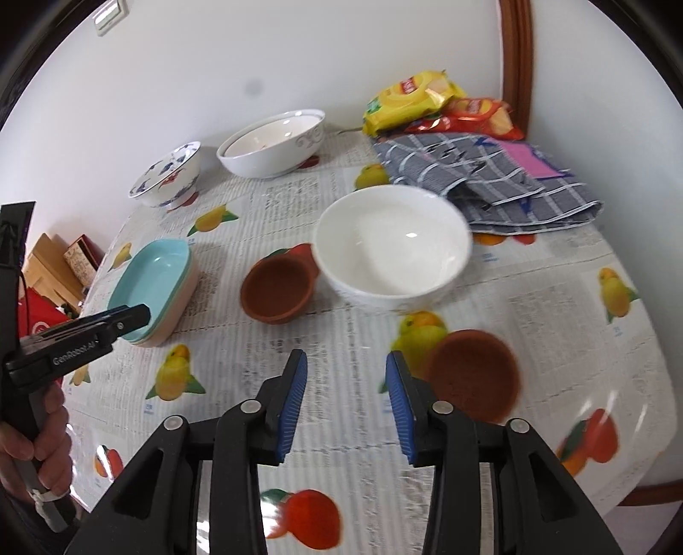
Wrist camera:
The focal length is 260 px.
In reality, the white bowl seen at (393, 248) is 120mm wide.
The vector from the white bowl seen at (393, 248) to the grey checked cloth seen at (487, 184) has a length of 149mm.
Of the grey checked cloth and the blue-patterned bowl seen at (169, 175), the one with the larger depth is the blue-patterned bowl.
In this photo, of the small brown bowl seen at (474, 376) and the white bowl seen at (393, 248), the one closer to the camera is the small brown bowl.
